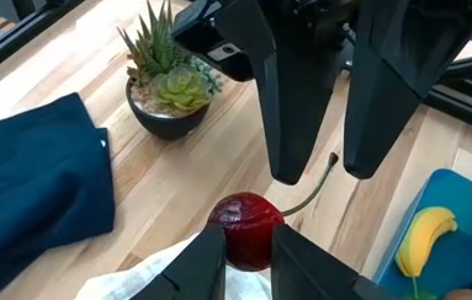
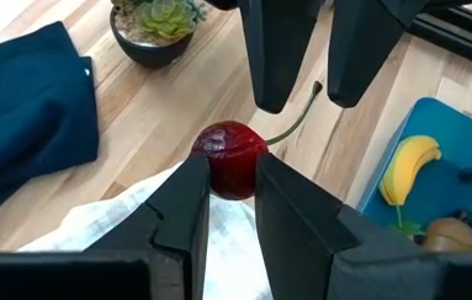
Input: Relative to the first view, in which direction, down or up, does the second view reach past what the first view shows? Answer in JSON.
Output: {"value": "down"}
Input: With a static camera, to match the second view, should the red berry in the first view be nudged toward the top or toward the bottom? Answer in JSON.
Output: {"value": "toward the top"}
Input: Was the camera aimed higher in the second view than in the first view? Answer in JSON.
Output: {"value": "no"}
